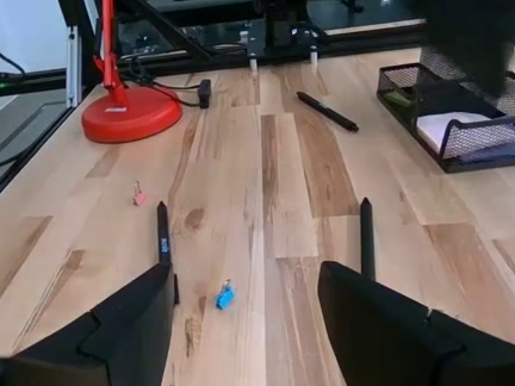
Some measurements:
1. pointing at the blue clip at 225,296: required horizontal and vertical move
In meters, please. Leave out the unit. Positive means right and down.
(-0.006, 0.105)
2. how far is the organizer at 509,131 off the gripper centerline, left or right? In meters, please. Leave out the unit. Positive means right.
0.271
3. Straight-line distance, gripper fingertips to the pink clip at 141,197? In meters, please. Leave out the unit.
0.323
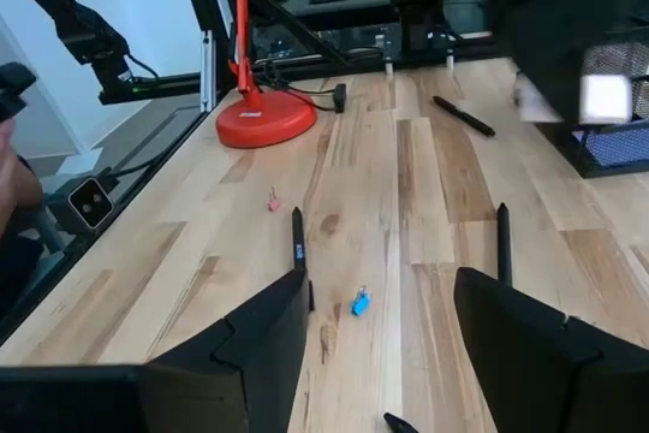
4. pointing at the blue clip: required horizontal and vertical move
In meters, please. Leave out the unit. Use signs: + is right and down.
(-0.006, 0.107)
